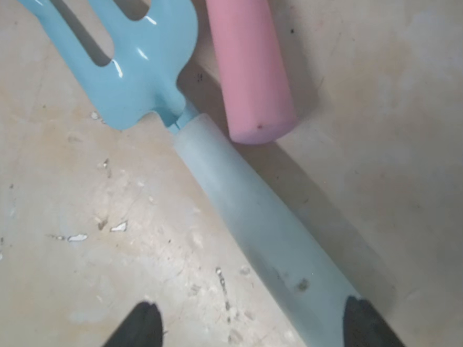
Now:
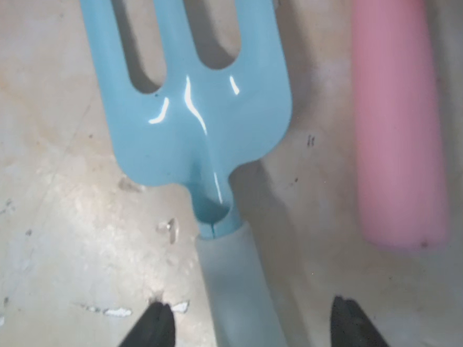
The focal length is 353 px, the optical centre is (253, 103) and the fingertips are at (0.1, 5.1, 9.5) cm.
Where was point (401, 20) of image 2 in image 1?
out of view
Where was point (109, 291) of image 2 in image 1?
[69, 222]
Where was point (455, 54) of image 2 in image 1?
out of view
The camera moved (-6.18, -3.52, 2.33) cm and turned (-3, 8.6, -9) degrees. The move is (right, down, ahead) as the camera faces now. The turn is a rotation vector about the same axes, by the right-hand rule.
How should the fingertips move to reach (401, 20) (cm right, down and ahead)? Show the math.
In image 1: out of view, so can't triangulate
Depth ≈ 10.2 cm
Right of the camera = (x - centre x) × depth / focal length = (401 - 253) × 10.2 / 353 = 4.3 cm
Down from the camera = (y - centre y) × depth / focal length = (20 - 103) × 10.2 / 353 = -2.4 cm
Offset = (right, down, depth) - fingertips = (4.3, -2.4, 10.2) - (0.1, 5.1, 9.5) = (4.2, -7.5, 0.7) cm
Between the fingers? no
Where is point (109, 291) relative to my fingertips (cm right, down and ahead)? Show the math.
In image 1: (69, 222)
Lens distortion: small
Without the rotation = (69, 222) rotated by (3, -8.6, 9) degrees = (-18, 176)
Shift in x = -18 - 109 = -127 px
Pixels from centre = -18 - 253 = -271 px
Depth = (focal length × move right - pixels from centre × move ahead) / shift = (353 × (-6.18) - (-271) × 2.33) / (-127) = (-2181.54 - (-631.43)) / (-127) = -1550.11 / (-127) = 12.2 cm
Right of the camera ≈ -5.0 cm
Down from the camera ≈ 6.0 cm
Offset = (right, down, depth) - fingertips = (-5.0, 6.0, 12.2) - (0.1, 5.1, 9.5) = (-5.1, 0.9, 2.7) cm
Between the fingers? no
